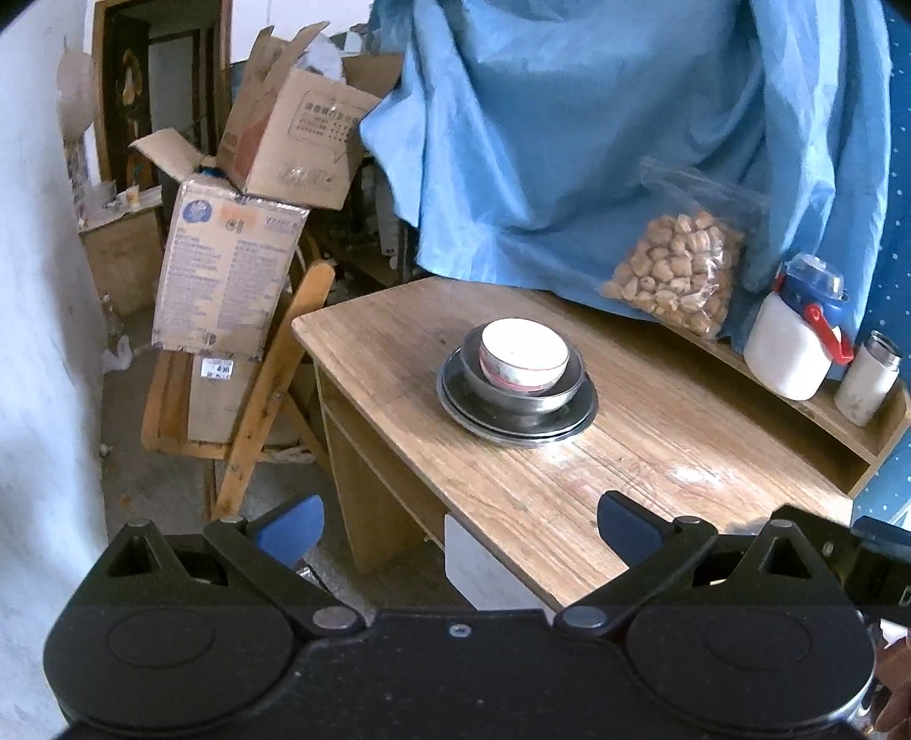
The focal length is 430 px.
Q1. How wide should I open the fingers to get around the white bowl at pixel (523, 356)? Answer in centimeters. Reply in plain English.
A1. The white bowl at pixel (523, 356) is approximately 8.5 cm in width.

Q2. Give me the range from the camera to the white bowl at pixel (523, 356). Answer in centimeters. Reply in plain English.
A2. In this image, the depth of the white bowl at pixel (523, 356) is roughly 39.9 cm.

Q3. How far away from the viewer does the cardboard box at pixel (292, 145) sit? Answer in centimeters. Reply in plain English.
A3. The camera sees the cardboard box at pixel (292, 145) at a depth of 49.0 cm.

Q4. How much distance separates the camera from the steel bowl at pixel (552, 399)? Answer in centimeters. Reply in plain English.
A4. The z-distance from the camera to the steel bowl at pixel (552, 399) is 38.5 cm.

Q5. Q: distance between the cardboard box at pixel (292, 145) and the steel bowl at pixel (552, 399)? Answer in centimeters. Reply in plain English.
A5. From the cardboard box at pixel (292, 145) to the steel bowl at pixel (552, 399) it is 48.7 cm.

